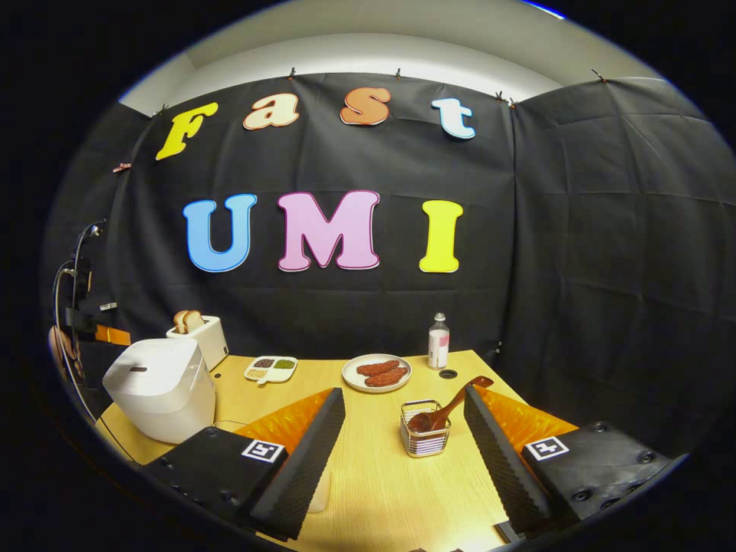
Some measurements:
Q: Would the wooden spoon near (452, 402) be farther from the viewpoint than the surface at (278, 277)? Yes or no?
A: no
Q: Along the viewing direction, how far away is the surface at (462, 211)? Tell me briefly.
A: Somewhere near 906 mm.
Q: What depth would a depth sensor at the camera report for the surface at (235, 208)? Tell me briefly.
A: 778 mm or so.
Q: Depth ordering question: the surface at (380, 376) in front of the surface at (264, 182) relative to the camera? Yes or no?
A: yes
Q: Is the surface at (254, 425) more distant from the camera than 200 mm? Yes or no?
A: no
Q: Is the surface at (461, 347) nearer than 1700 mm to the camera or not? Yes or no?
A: yes
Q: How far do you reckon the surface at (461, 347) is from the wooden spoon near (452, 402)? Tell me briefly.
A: Close to 694 mm.
